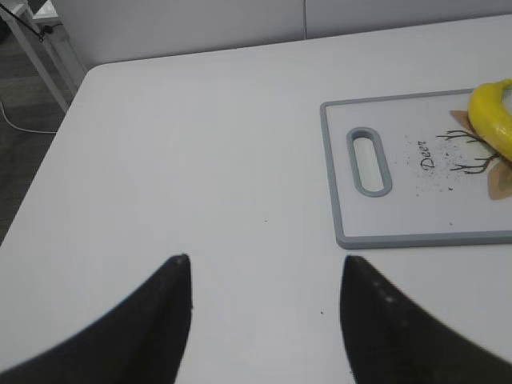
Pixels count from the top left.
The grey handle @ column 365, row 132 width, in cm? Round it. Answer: Approximately 4 cm.
